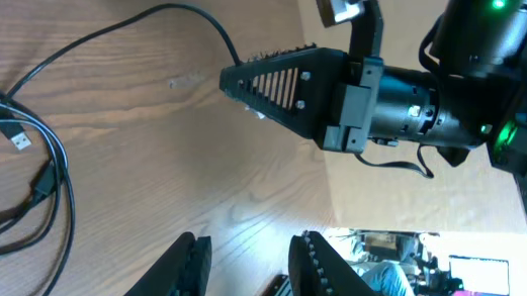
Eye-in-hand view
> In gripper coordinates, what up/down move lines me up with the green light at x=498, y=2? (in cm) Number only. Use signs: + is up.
+6
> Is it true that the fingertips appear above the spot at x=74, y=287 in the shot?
yes
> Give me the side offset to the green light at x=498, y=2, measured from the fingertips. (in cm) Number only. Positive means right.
+16
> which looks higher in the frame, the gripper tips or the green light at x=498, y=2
the green light at x=498, y=2
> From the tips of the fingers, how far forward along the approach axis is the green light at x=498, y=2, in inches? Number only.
6
